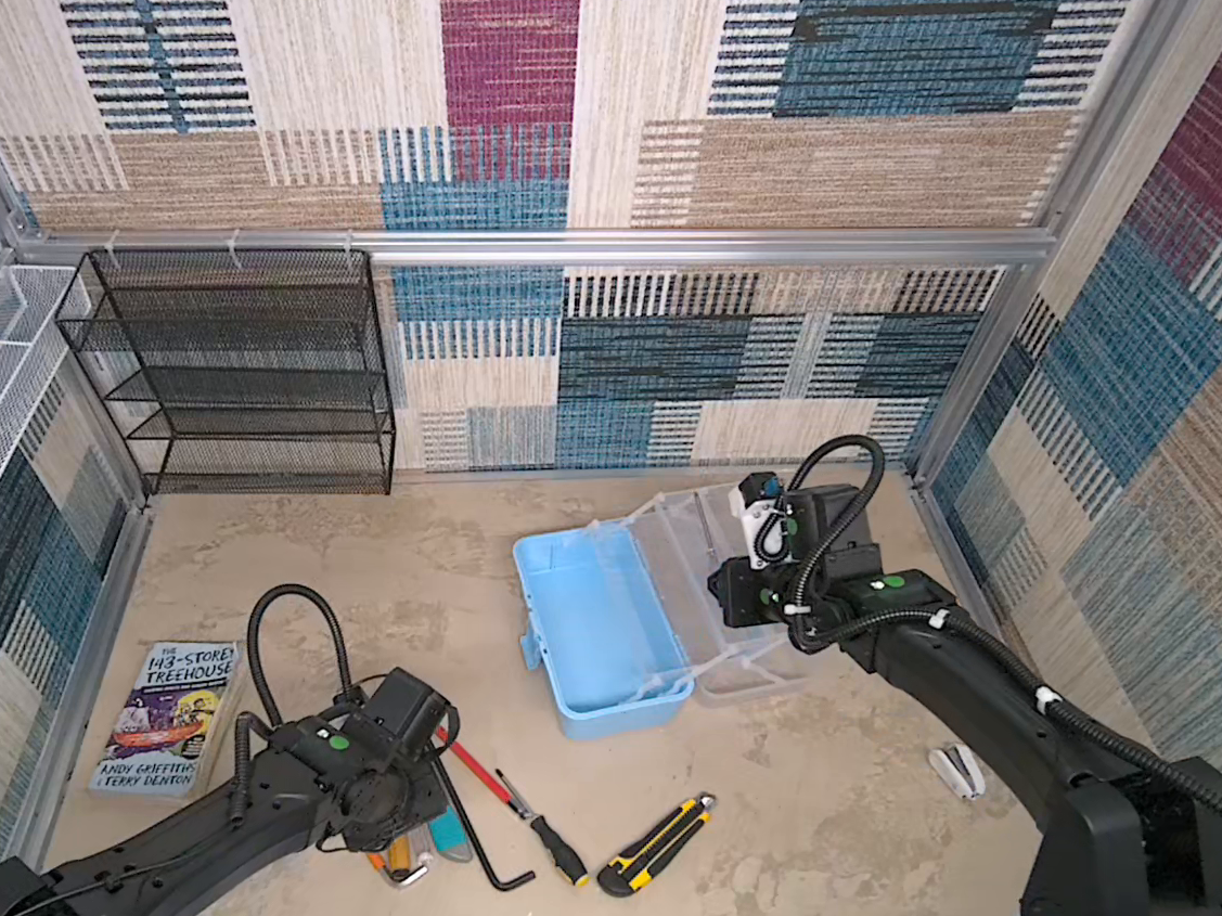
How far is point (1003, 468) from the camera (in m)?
1.091
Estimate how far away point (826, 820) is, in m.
0.900
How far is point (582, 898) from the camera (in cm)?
84.7
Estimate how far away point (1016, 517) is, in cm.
106.3
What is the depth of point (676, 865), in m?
0.870
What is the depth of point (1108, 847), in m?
0.437
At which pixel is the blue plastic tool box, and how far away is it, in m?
(603, 641), 1.050 m
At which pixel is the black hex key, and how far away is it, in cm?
(500, 882), 85.7 cm
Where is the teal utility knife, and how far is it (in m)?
(450, 837), 0.886 m
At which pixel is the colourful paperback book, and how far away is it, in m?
(169, 723), 0.949 m
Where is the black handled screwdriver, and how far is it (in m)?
(568, 862), 0.852 m
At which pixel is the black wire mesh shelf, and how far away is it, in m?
(282, 390), 1.162 m
